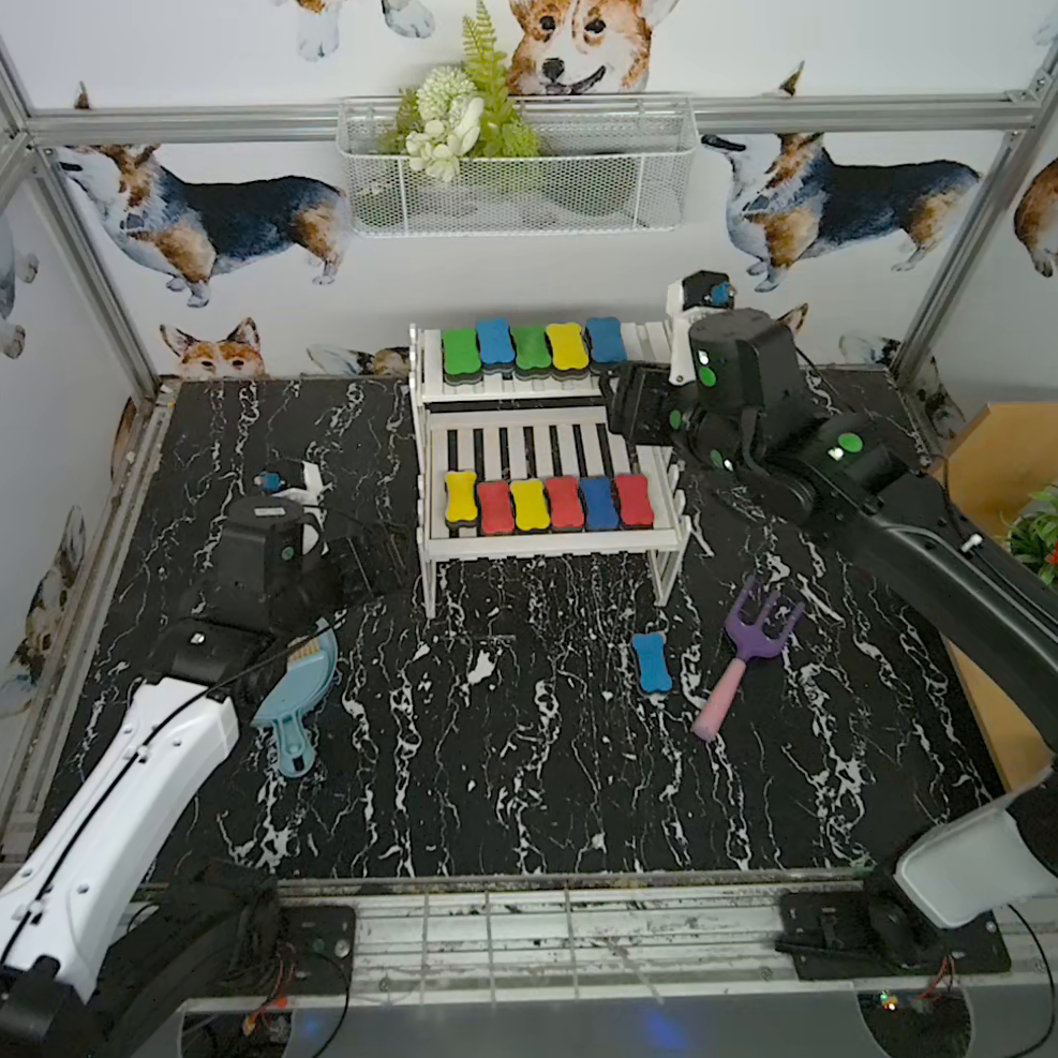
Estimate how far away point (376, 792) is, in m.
0.849
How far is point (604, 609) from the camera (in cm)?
99.2
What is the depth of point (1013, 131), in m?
0.972
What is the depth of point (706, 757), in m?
0.872
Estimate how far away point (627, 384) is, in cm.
67.4
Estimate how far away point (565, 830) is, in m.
0.825
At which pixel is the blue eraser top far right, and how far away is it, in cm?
(654, 675), 92.0 cm
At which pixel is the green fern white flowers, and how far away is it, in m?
(448, 110), 0.815 m
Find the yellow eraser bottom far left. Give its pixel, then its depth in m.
(460, 486), 0.923 m
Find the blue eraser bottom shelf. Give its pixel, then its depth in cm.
(600, 512), 89.6 cm
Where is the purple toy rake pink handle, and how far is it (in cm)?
(765, 635), 95.9 cm
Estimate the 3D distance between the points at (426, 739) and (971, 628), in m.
0.589
